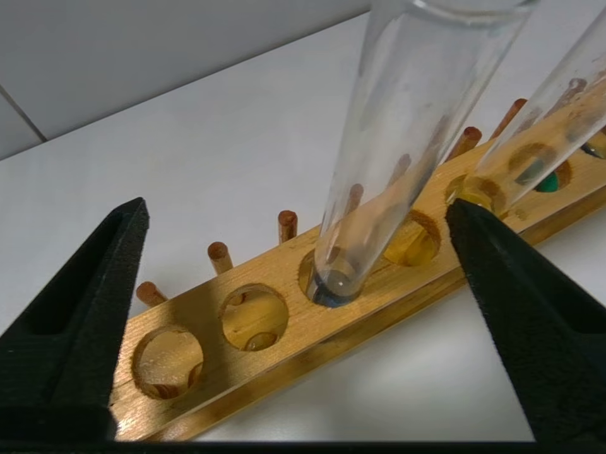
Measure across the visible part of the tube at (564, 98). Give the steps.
Physical size ≈ 1.9 cm
Edge pixels: (544, 81), (601, 129)
Size in pixels = √((601 − 544)² + (129 − 81)²) = 75 px
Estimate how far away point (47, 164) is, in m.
0.277
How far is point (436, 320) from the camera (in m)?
0.214
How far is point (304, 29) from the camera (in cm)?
31.3
